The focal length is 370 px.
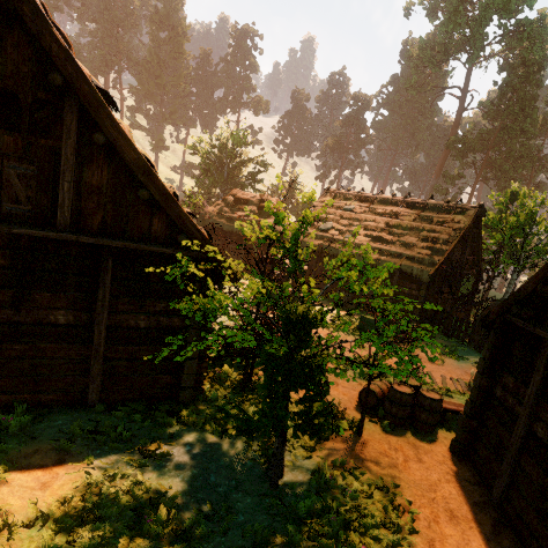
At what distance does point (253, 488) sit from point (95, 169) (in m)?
7.00

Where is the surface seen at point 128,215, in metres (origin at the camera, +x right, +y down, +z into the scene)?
(-3.07, -1.22, 8.17)

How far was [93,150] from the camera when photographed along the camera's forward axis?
7.69m

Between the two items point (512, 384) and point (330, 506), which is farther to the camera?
point (512, 384)

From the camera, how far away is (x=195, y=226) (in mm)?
8180

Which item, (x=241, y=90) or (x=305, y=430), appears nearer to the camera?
(x=305, y=430)

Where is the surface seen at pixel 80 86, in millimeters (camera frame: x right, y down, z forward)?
(-3382, -3287, 6922)

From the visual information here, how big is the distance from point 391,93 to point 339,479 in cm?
7421

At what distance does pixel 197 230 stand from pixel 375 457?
648cm

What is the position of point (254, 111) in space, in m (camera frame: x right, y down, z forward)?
(-3.14, -28.66, 67.67)

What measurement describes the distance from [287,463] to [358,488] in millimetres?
1674

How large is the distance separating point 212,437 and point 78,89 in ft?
23.5

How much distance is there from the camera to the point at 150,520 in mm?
5430

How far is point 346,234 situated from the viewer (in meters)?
26.0

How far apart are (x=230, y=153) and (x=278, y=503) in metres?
41.9

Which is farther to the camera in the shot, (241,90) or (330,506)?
(241,90)

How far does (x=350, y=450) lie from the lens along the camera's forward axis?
27.0 feet

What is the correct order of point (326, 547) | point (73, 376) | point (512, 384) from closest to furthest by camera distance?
1. point (326, 547)
2. point (512, 384)
3. point (73, 376)

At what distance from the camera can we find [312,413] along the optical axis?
21.2 ft

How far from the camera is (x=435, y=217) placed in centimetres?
2336

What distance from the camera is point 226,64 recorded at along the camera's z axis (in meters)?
68.4

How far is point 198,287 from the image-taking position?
8.43 m

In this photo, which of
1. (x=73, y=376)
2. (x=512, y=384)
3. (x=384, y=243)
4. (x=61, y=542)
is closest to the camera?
(x=61, y=542)
